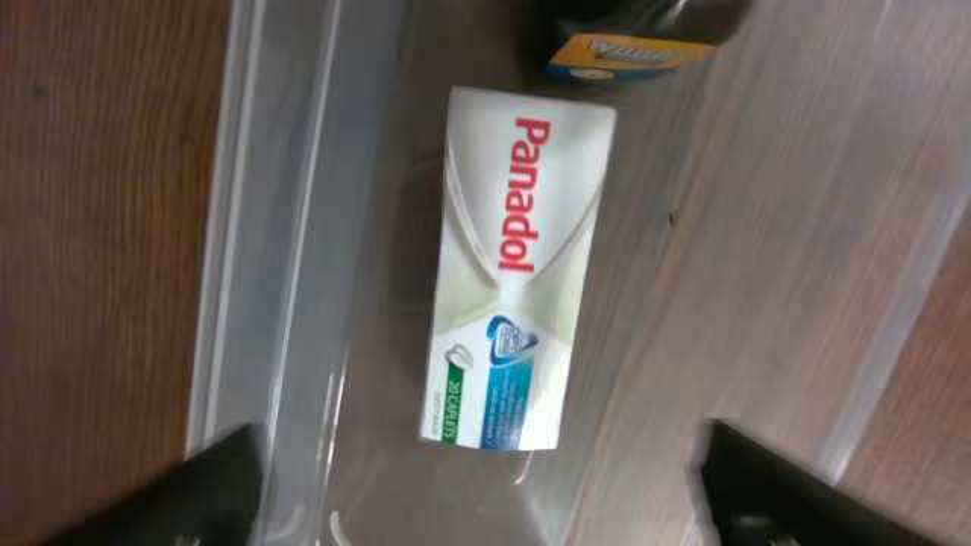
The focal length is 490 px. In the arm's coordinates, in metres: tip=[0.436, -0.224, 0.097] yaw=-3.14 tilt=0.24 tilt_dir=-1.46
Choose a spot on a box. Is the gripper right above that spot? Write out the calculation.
Box: at (516, 273)
Going straight down, the gripper lands at: (490, 327)
Gap right in the picture ≈ 0.009 m
Gap up in the picture ≈ 0.019 m
Picture right, in the arm's axes = (cos(yaw), sin(yaw)) = (cos(-3.14), sin(-3.14)) = (-1.000, -0.002)
Picture up, in the arm's axes = (-sin(yaw), cos(yaw)) = (0.002, -1.000)
Move = gap right * picture right + gap up * picture up = 0.009 * (-1.000, -0.002) + 0.019 * (0.002, -1.000) = (-0.009, -0.019) m
New position = tip + move = (0.436, -0.224) + (-0.009, -0.019) = (0.427, -0.243) m
Distance to move = sqrt((-0.009)^2 + (-0.019)^2) = 0.021 m
Lined up (within 0.02 m)? 0.021 >= 0.02, so no
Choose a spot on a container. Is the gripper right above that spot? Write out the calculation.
Container: at (275, 228)
Going straight down, the gripper lands at: (490, 327)
Gap right in the picture ≈ -0.084 m
Gap up in the picture ≈ 0.029 m
Picture right, in the arm's axes = (cos(yaw), sin(yaw)) = (cos(-3.14), sin(-3.14)) = (-1.000, -0.002)
Picture up, in the arm's axes = (-sin(yaw), cos(yaw)) = (0.002, -1.000)
Move = gap right * picture right + gap up * picture up = -0.084 * (-1.000, -0.002) + 0.029 * (0.002, -1.000) = (0.084, -0.029) m
New position = tip + move = (0.436, -0.224) + (0.084, -0.029) = (0.520, -0.253) m
Distance to move = sqrt(0.084^2 + (-0.029)^2) = 0.089 m
Lined up (within 0.02 m)? 0.089 >= 0.02, so no
